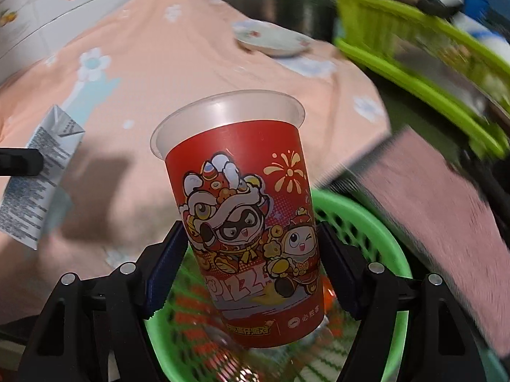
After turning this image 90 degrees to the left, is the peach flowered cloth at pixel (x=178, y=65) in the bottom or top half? bottom
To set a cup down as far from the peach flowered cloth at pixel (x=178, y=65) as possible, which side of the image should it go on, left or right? right
